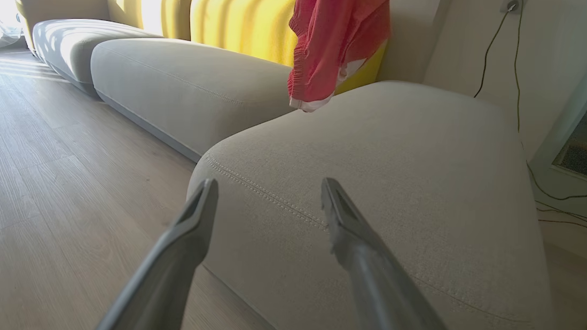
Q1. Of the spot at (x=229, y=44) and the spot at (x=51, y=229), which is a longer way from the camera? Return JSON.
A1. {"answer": "spot at (x=229, y=44)"}

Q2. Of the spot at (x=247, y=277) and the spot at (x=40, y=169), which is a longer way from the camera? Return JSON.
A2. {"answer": "spot at (x=40, y=169)"}

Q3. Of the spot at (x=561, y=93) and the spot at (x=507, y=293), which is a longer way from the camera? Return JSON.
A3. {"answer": "spot at (x=561, y=93)"}

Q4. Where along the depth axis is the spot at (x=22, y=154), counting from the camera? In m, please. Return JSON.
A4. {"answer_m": 0.946}

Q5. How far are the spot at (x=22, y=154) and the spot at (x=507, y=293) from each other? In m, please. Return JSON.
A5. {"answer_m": 1.495}

